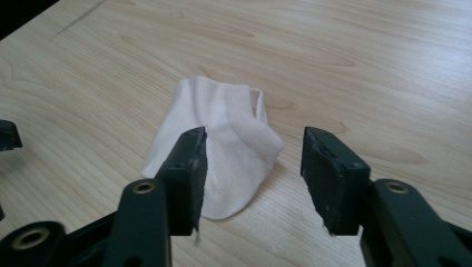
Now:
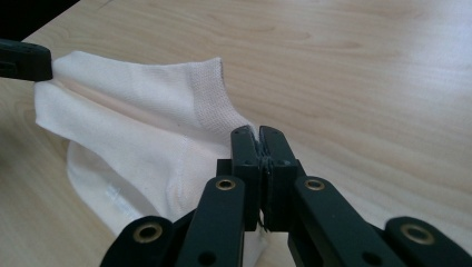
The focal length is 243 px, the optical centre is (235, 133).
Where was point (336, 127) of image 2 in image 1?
out of view
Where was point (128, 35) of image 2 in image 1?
[89, 86]
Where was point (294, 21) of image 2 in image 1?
[321, 97]
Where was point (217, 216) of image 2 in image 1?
on the gripper
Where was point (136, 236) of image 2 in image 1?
on the gripper
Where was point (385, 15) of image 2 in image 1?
[457, 104]
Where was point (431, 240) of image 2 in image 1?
on the gripper
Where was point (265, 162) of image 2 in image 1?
on the gripper
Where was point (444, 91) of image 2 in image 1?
out of view
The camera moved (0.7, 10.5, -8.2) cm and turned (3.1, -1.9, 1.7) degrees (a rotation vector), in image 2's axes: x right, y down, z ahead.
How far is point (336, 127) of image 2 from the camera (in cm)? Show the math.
Match in image 1: out of view, so can't triangulate
Depth ≈ 18.6 cm
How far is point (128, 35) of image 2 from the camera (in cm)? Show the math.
Match in image 1: (89, 86)
Lens distortion: small
Without the rotation = (89, 86) rotated by (-3.1, 1.9, -1.7) degrees = (100, 104)
Parallax in y = 104 − 35 = 69 px
Pixels from centre = 104 − 133 = -29 px
Depth = (focal length × move down − pixels from centre × move ahead) ÷ parallax = (243 × 10.5 − (-29) × (-8.2)) ÷ 69 = (2551.5 − 237.8) ÷ 69 = 2313.7 ÷ 69 = 33.5 cm
